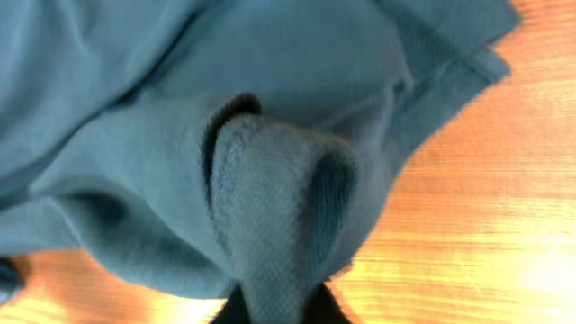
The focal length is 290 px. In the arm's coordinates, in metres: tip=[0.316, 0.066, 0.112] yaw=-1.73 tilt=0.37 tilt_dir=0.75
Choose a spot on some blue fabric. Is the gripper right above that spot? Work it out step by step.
Blue fabric: at (363, 67)
Where the gripper would land: (335, 176)
Gap right in the picture: about 0.015 m
Gap up in the picture: about 0.074 m
Picture right, in the arm's axes = (cos(yaw), sin(yaw)) = (cos(-1.73), sin(-1.73)) = (-0.159, -0.987)
Picture up, in the arm's axes = (-sin(yaw), cos(yaw)) = (0.987, -0.159)
Move = gap right * picture right + gap up * picture up = 0.015 * (-0.159, -0.987) + 0.074 * (0.987, -0.159) = (0.071, -0.027) m
New position = tip + move = (0.316, 0.066) + (0.071, -0.027) = (0.387, 0.039) m
Distance to move = sqrt(0.071^2 + (-0.027)^2) = 0.076 m
Lined up (within 0.02 m)? 0.076 >= 0.02, so no
